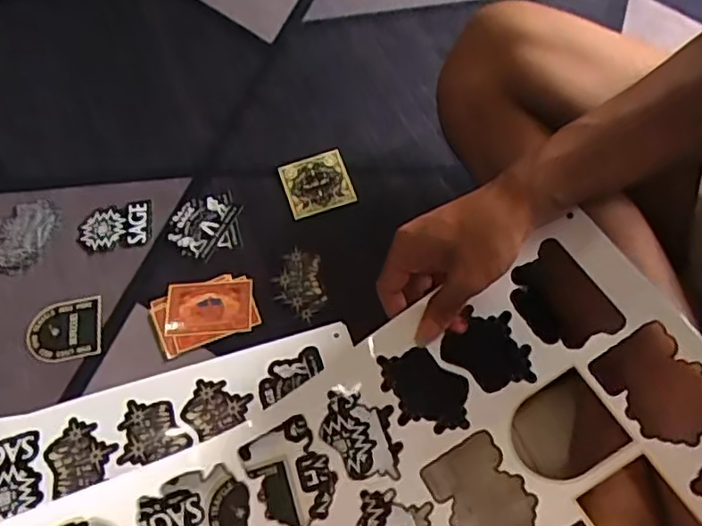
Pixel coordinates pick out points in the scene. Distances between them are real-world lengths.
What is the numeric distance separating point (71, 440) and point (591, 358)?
400mm

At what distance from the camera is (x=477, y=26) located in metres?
0.488

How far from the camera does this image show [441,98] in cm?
51.0

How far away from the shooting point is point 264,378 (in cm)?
51.8

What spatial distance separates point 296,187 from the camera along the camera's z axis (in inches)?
25.51

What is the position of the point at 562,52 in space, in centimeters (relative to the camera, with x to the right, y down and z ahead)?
(17.6, -17.5, 52.4)

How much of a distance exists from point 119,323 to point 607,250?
0.428 metres

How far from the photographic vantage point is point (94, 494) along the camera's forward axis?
0.437 metres

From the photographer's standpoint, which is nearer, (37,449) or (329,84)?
(37,449)

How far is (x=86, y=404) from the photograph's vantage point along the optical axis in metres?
0.509

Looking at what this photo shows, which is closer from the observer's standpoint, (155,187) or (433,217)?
(433,217)

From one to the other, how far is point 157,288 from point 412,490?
0.308m

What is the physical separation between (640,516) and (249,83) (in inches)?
22.23

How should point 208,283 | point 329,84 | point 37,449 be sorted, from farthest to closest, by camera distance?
1. point 329,84
2. point 208,283
3. point 37,449

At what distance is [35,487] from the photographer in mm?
479

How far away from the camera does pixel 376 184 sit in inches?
24.96

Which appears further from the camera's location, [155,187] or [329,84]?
[329,84]

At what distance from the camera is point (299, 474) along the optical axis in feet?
1.561

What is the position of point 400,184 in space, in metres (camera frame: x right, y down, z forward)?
(0.049, -0.078, 0.629)

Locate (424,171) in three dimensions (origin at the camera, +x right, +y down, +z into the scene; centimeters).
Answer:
(7.3, -9.1, 62.7)

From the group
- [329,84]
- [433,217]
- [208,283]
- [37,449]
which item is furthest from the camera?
[329,84]

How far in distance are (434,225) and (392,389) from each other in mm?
127

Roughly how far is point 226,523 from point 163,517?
0.154 feet
